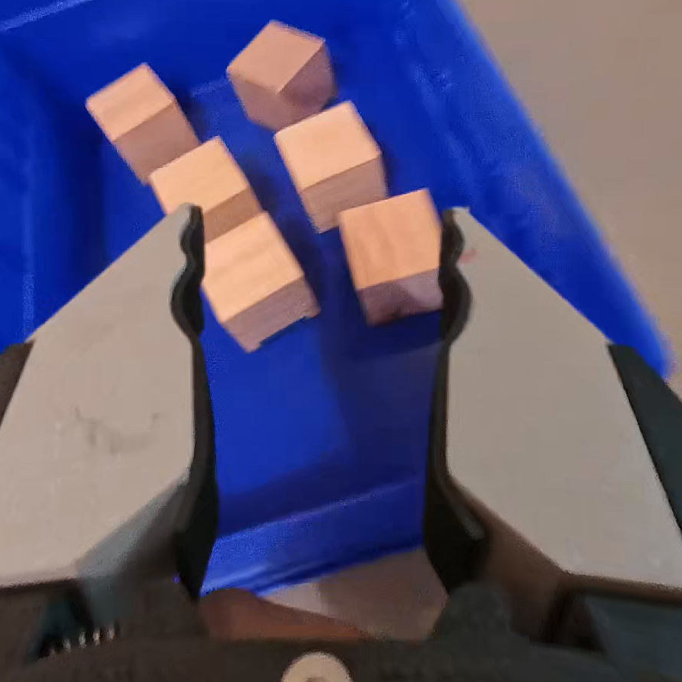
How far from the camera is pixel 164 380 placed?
0.086 meters

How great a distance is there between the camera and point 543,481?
7.5 centimetres

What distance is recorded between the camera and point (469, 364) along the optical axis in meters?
0.090

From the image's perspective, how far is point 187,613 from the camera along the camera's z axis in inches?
2.41

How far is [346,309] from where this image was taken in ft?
0.940

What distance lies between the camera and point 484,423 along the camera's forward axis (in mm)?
81

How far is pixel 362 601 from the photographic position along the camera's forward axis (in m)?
0.244

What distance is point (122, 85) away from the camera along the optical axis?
0.316 meters
